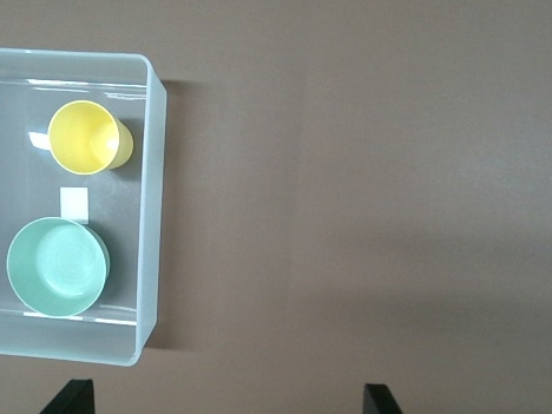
Operator: The surface at x=307, y=47 closer than 30 inches to the lens? (yes/no)
Robot: Yes
Operator: How far from the camera would you say the surface at x=131, y=407 is?
Robot: 22.6 inches, roughly.
Operator: How far does the surface at x=307, y=47 sit from the surface at x=382, y=262?
Robot: Just about 10.7 inches.
